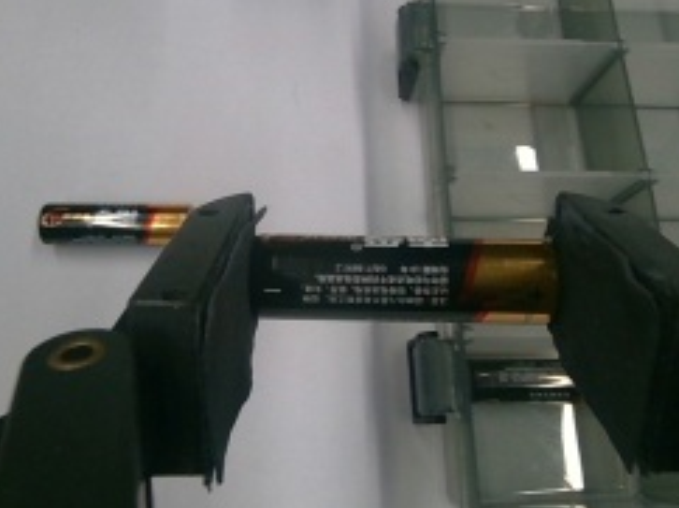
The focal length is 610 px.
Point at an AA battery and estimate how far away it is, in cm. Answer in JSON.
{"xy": [324, 276], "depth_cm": 8.3}
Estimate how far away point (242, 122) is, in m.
0.233
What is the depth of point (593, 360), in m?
0.077
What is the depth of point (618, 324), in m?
0.071
